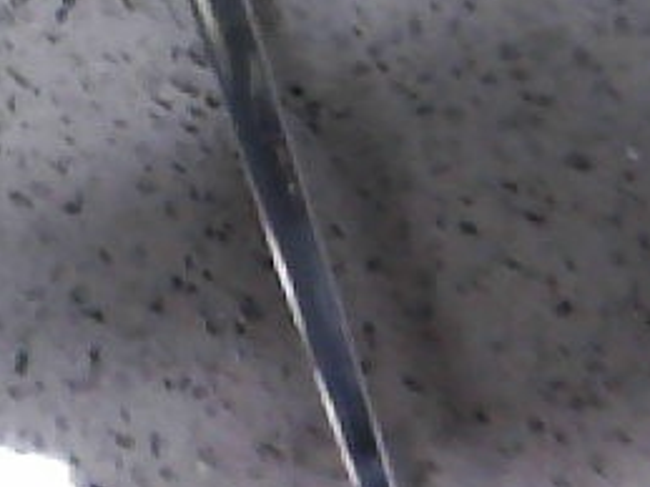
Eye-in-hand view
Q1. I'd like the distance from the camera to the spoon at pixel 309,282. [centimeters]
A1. 17.2

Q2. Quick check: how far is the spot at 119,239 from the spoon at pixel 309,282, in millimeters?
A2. 26

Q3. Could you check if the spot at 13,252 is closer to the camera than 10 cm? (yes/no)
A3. No

